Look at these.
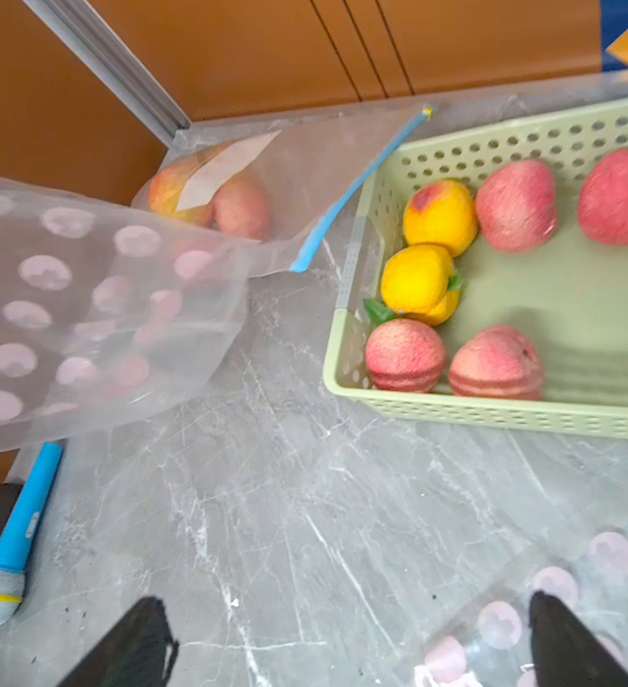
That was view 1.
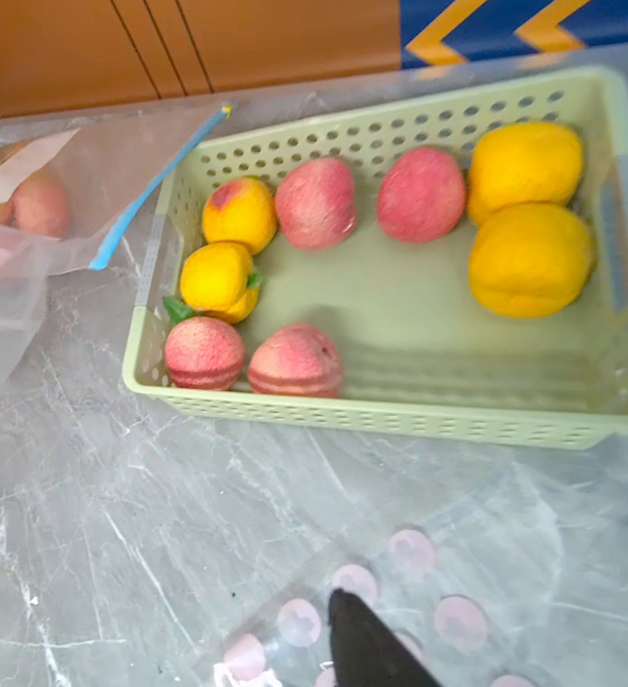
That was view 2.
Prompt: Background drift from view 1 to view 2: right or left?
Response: Left

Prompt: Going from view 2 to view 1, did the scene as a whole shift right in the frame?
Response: Yes

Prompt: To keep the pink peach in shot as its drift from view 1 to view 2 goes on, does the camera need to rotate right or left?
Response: Left

